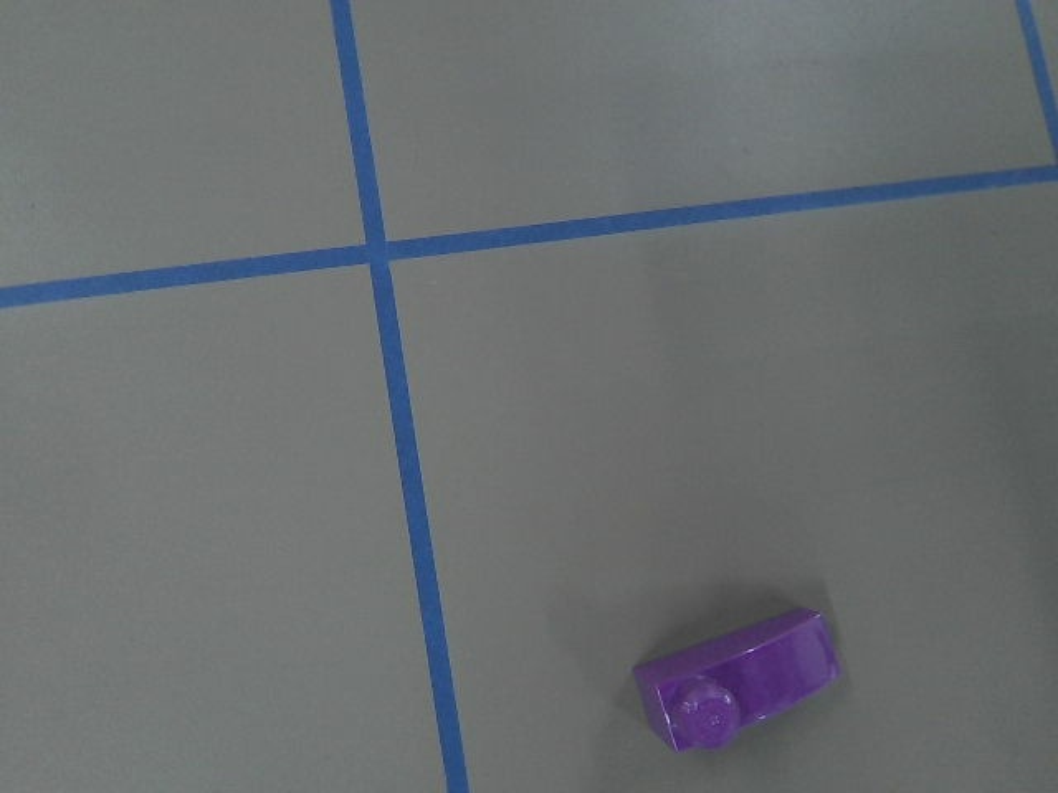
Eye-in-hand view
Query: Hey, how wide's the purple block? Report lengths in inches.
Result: ~1.6in
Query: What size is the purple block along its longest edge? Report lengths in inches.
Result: ~3.7in
